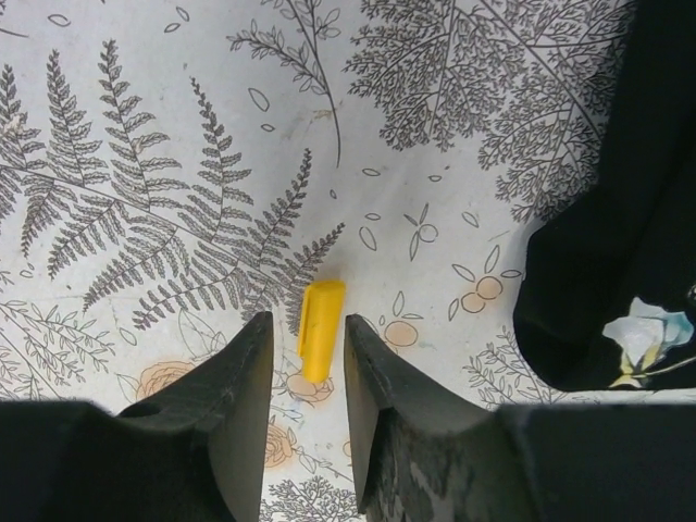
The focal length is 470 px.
Operator: I'm wondering how far the point at (513,104) is from the point at (104,377). Measure in centimetres. A rough figure will do. Leave out the unit.
Robot: 19
Operator: I'm wondering how far the point at (524,219) is from the point at (675,106). Measure in centimetres. A rough figure will do. Leave out the unit.
Robot: 5
Operator: I'm wondering how far the point at (642,59) is from the point at (648,245). Measure in centimetres. A rough figure will do. Leave out the unit.
Robot: 5
Operator: Does the point at (524,219) appear deeper in the image than the point at (642,59)? (Y/N)
Robot: Y.
Operator: What distance is the point at (648,245) from the camera at? Measure in centimetres. A rough figure will do. Leave out the unit.
Robot: 13
Operator: Guess how far the point at (681,299) is from the lens. Measure in centimetres. A rough figure will do. Leave out the unit.
Robot: 13
